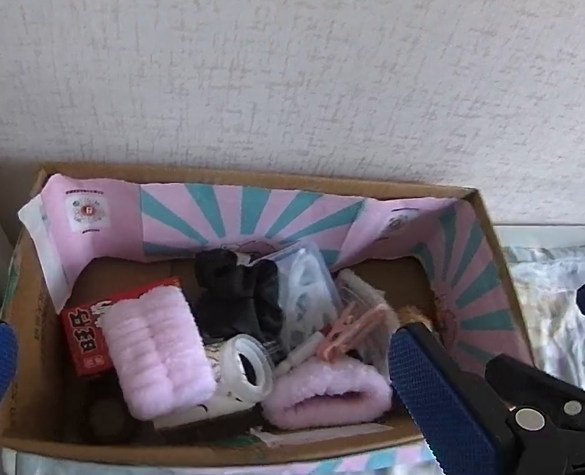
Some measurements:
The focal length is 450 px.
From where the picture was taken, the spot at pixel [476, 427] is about 7.5 centimeters away.
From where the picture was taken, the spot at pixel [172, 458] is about 18.1 centimeters away.
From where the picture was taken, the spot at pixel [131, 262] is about 31.9 centimeters away.
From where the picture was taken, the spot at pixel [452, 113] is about 27.1 centimeters away.
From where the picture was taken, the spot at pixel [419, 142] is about 29.1 centimeters away.
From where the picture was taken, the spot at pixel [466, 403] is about 8.1 centimeters away.
